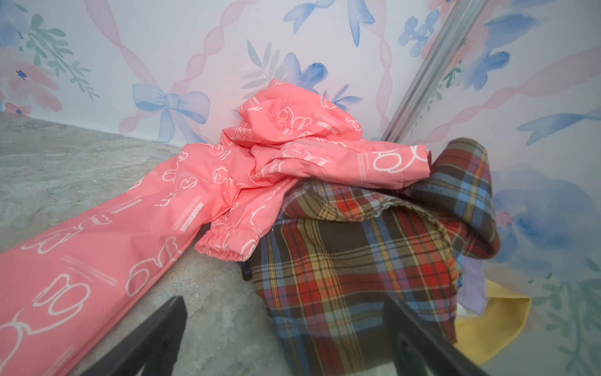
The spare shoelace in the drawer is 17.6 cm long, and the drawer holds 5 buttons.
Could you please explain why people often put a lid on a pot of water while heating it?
A lid traps heat and steam, so the water comes to a boil faster.
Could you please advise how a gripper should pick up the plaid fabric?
Pinch a fold gently and lift slowly.
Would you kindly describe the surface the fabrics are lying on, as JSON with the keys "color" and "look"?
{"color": "grey", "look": "marbled"}
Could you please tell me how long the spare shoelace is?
The spare shoelace is 17.6 cm long.
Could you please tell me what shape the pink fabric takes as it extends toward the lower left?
It stretches out into a long, fairly flat band.
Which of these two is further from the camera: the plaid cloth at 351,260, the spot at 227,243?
Of the plaid cloth at 351,260 and the spot at 227,243, the camera is farther from the spot at 227,243.
